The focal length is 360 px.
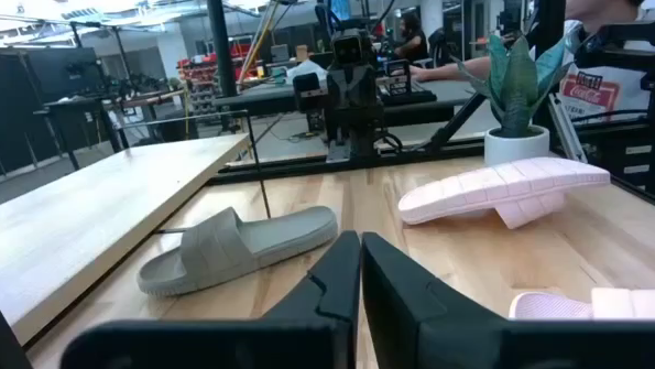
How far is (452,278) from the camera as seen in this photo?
350 millimetres

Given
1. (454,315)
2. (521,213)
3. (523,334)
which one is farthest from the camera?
(521,213)

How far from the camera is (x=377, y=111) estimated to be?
2.253ft

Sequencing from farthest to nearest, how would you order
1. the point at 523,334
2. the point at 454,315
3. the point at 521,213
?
the point at 521,213 > the point at 454,315 > the point at 523,334

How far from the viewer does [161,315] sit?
344 millimetres

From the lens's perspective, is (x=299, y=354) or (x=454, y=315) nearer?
(x=299, y=354)

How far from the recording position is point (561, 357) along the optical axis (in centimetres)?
3.6

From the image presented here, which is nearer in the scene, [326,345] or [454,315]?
[326,345]

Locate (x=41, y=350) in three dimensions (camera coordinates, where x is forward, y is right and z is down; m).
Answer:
(0.326, -0.265, 0.154)

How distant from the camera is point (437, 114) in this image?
1.005 m

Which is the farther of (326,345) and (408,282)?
(408,282)

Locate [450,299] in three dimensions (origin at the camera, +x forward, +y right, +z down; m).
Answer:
(0.065, 0.022, 0.021)

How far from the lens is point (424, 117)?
1.012 m

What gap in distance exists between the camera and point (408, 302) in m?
0.064

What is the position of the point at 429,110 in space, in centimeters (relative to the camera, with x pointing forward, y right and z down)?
(100.1, 28.7, -20.7)

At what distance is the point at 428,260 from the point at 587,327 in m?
0.361

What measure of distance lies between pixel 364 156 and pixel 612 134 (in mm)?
524

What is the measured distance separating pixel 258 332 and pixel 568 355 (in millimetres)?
31

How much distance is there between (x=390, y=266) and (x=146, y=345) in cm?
5.5

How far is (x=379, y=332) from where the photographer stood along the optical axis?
8.2cm

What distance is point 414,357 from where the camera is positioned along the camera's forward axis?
6.1 centimetres

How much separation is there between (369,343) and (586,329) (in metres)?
0.261
